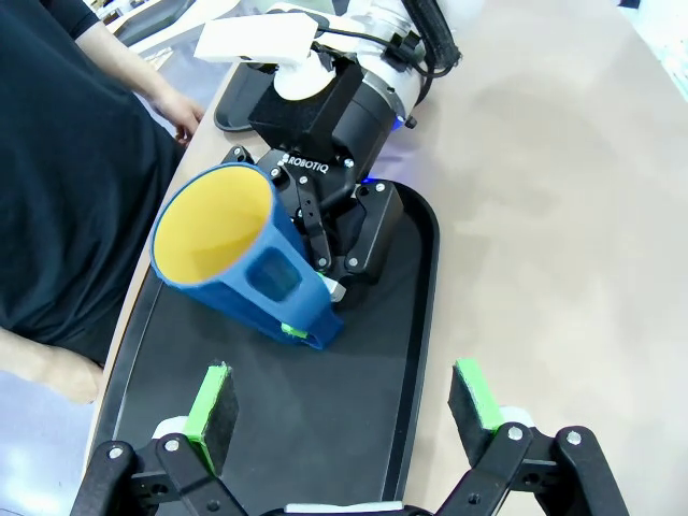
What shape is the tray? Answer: The tray is a rectangle with rounded corners.
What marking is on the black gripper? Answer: White "ROBOTIQ" lettering
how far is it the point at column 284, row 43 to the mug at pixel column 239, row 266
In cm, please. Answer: About 11.2 centimetres, straight-line.
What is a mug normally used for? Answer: It is normally used for holding and drinking beverages.
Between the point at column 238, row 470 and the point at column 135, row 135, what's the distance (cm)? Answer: Estimated: 40.1 centimetres.
